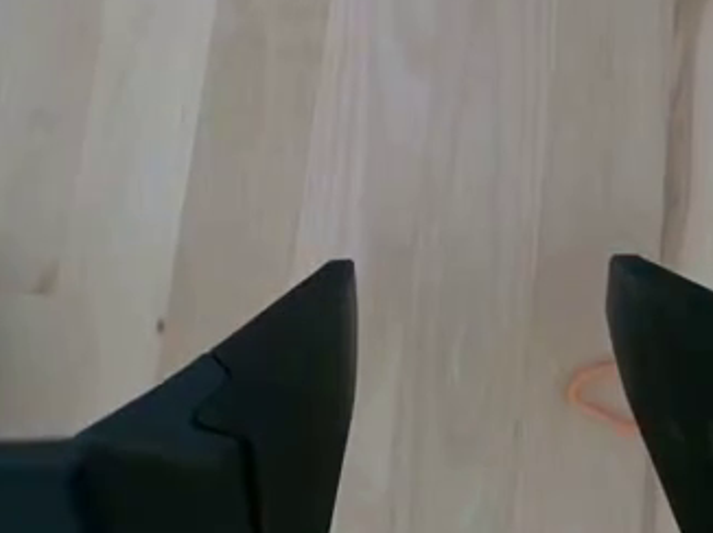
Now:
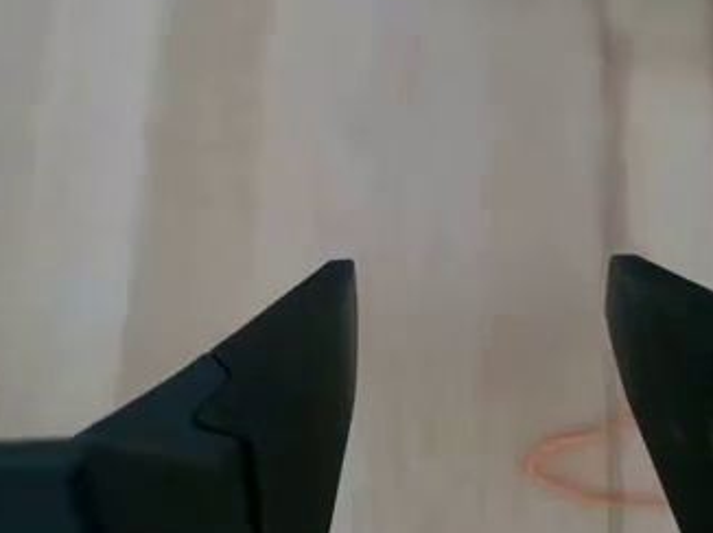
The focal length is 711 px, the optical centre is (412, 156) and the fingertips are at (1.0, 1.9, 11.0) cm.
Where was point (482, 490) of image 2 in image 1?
[521, 412]
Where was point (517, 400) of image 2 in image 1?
[560, 329]
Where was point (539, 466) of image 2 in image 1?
[580, 393]
